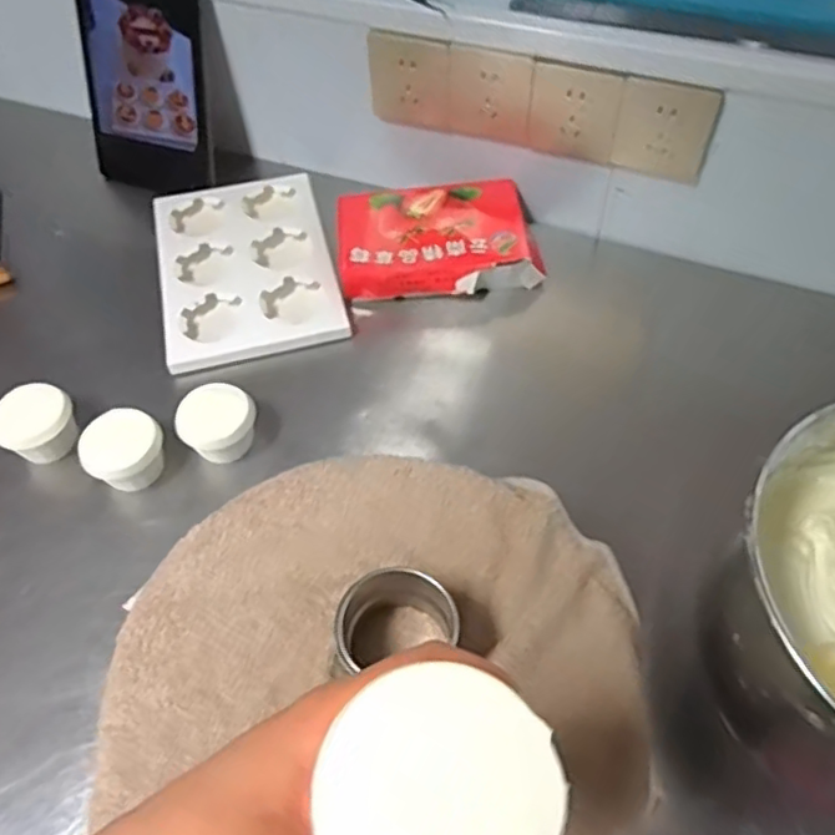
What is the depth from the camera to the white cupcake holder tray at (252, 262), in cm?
79.9
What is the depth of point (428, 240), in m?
0.761
